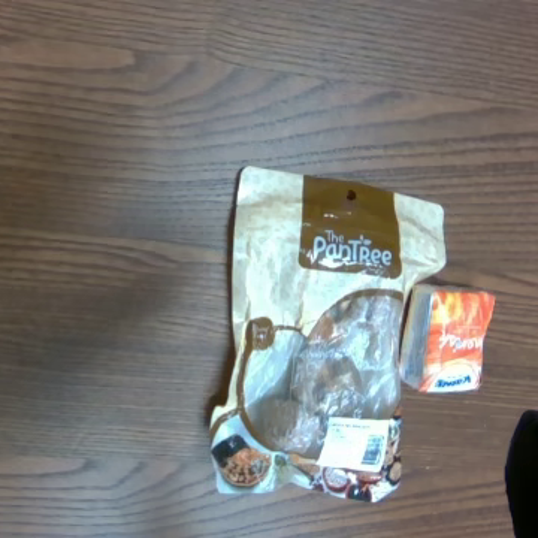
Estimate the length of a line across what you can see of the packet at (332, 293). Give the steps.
True span ≈ 21.3 cm
Opposite edges: (310, 487), (346, 183)
Apparent span = √((346 − 310)² + (487 − 183)²) = 306 px
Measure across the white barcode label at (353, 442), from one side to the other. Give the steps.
True span ≈ 3.5 cm
Opposite edges: (350, 468), (356, 419)
Apparent span = √((356 − 350)² + (468 − 419)²) = 49 px
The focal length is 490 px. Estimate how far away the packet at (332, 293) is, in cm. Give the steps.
Distance from the camera = focal length × true span / apparent span = 490 × 21.3 / 306 = 34.1 cm
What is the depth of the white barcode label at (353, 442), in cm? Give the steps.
Distance from the camera = focal length × true span / apparent span = 490 × 3.5 / 49 = 35.0 cm
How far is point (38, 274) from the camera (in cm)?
32.7
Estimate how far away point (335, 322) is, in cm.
33.1
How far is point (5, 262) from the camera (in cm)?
32.4
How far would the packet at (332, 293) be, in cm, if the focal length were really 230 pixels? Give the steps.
Distance from the camera = focal length × true span / apparent span = 230 × 21.3 / 306 = 16.0 cm
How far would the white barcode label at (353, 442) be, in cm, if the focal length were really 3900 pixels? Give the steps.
Distance from the camera = focal length × true span / apparent span = 3900 × 3.5 / 49 = 278.6 cm
